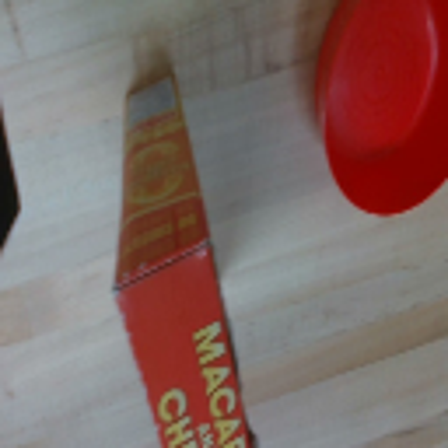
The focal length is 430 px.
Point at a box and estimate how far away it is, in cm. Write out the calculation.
Location: (169, 302)
Opposite edges: (118, 280), (211, 261)
Size in pixels = √((211 - 118)² + (280 - 261)²) = 95 px
Physical size ≈ 3.2 cm
Distance = focal length × physical size / size in pixels = 430 × 3.2 / 95 = 14.5 cm
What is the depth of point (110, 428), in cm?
35.7
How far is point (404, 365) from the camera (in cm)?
42.2
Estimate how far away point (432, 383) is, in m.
0.439
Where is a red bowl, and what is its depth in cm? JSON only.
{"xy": [383, 68], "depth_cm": 32.9}
